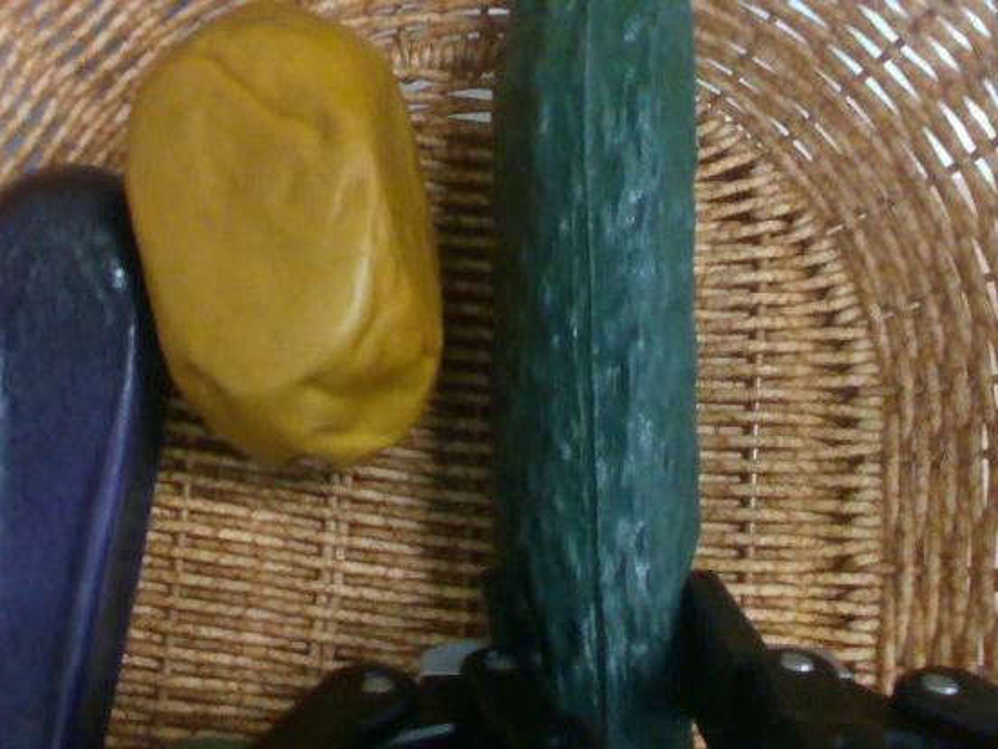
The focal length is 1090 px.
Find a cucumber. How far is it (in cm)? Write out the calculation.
Pixel: (597, 520)
Opposite edges: (496, 395), (693, 399)
Size in the image = √((693 - 496)² + (399 - 395)²) = 197 px
Real size ≈ 3.0 cm
Depth = focal length · real size / size in the image = 1090 · 3.0 / 197 = 16.6 cm
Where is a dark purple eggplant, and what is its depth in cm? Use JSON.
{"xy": [55, 380], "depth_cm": 20.1}
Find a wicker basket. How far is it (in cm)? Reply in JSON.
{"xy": [847, 194], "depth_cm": 23.1}
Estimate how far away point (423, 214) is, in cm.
21.3
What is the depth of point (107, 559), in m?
0.206
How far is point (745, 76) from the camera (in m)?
0.234
